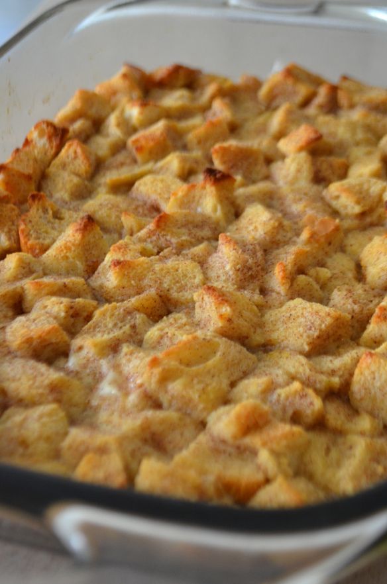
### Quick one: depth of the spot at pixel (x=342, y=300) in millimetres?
~453mm

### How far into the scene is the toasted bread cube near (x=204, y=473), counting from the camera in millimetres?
~364mm

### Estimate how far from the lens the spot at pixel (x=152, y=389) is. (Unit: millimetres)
~400mm

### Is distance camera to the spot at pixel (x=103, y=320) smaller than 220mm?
nope

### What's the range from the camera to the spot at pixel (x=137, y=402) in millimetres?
~397mm

